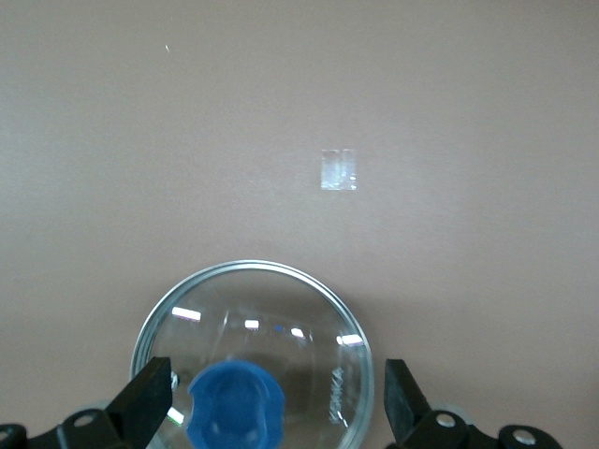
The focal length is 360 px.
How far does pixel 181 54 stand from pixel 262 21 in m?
0.066

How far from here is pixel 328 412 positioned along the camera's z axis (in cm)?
25.6

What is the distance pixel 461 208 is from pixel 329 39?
0.158 meters

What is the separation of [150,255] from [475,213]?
0.239m

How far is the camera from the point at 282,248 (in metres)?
0.263

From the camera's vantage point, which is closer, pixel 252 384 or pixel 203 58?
pixel 252 384

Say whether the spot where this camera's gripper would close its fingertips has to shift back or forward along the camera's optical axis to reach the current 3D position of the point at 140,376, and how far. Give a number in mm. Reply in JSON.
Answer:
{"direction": "back", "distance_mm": 34}

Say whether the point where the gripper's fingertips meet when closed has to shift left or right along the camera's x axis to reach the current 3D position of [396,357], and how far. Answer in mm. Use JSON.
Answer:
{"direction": "right", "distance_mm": 77}

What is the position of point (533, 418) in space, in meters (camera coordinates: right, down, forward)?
(0.162, 0.133, 0.251)

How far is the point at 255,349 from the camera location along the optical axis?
26.0cm

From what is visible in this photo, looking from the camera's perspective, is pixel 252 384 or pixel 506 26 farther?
pixel 506 26

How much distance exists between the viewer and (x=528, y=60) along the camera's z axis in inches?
10.38

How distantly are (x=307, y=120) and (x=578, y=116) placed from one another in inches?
7.74

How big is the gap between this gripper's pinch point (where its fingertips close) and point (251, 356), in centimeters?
10.4

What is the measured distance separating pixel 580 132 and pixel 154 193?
314mm

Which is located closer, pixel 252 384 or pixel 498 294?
pixel 252 384

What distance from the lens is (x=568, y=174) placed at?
0.259 meters

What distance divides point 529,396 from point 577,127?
19.5 cm

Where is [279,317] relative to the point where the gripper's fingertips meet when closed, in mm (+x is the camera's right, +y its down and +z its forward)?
(-6, 2, 97)

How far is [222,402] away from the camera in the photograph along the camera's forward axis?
0.209 metres

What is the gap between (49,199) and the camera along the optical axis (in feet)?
0.888

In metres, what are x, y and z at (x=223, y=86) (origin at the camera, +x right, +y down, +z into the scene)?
(-0.059, -0.106, 0.270)

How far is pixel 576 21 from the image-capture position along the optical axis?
0.865 ft

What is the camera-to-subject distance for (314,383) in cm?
25.8

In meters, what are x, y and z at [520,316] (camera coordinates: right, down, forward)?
(0.155, 0.062, 0.255)
